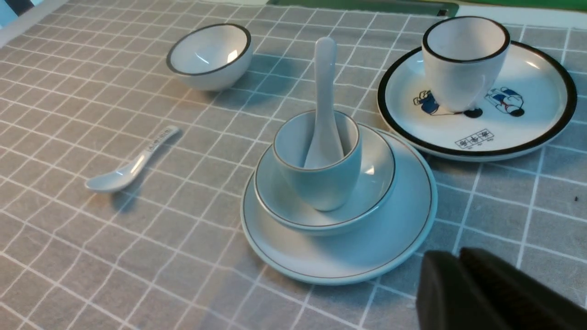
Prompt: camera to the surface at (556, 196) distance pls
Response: ~14.4 in

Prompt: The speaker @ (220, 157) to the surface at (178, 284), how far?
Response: Not in frame

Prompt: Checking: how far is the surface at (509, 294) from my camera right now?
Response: ~3.6 in

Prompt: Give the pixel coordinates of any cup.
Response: (321, 183)

